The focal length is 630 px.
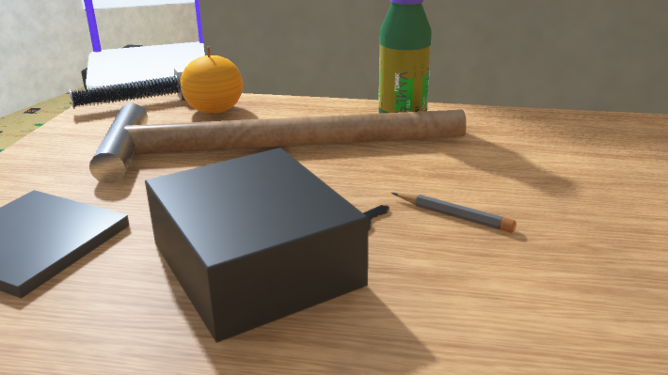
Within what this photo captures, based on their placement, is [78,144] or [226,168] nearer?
[226,168]

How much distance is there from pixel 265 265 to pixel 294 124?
234 mm

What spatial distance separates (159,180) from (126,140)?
14.2 centimetres

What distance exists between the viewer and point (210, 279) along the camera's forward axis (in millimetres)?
319

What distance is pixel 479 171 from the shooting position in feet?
1.68

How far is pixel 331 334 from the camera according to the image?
0.34 m

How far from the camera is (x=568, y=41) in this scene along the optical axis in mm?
924

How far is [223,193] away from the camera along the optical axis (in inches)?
15.12

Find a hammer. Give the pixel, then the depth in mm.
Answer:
(260,133), 544 mm

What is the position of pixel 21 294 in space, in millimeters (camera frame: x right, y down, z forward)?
(-181, 62, 375)

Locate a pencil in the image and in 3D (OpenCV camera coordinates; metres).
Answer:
[460,211], at (0.089, 0.017, 0.442)

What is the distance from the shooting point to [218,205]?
1.217 ft

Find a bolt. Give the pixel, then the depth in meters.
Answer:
(130, 90), 0.647 meters

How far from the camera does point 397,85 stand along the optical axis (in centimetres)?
57.7

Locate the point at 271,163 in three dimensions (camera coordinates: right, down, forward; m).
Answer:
(-0.041, -0.016, 0.420)

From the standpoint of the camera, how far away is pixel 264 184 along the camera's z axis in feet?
1.29

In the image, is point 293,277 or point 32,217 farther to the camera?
point 32,217

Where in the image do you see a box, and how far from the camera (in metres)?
[257,240], 0.337 metres

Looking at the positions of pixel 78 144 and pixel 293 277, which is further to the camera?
pixel 78 144

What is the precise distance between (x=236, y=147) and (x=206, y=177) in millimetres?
150

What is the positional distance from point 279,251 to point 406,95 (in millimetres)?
288
